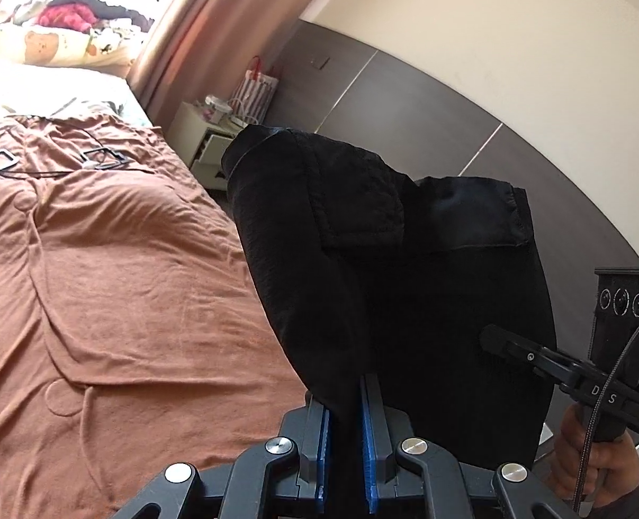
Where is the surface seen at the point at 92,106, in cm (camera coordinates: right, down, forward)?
(-69.2, -49.0, 73.5)

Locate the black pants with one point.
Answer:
(393, 258)

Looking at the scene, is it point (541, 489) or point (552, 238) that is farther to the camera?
point (552, 238)

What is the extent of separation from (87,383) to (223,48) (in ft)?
5.497

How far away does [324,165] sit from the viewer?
0.138m

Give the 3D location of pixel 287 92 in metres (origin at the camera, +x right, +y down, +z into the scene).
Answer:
(-0.190, -0.934, 1.638)

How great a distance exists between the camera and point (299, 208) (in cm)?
12.7

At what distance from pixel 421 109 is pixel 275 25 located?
3.151ft

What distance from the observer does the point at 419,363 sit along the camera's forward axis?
16.3 centimetres

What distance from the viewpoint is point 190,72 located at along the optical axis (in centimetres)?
138.4

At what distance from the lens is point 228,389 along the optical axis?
0.412m

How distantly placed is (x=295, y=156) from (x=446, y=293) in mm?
107

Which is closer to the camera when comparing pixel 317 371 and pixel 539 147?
pixel 317 371

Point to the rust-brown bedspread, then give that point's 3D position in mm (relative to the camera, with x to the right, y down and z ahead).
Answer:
(75, 274), at (-373, 10, 395)

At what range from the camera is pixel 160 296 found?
1.539 feet

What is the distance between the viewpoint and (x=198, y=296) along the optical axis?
52.0cm

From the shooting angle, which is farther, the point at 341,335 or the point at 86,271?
the point at 86,271

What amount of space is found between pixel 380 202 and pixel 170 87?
1.700m

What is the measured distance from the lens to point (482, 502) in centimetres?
5.5
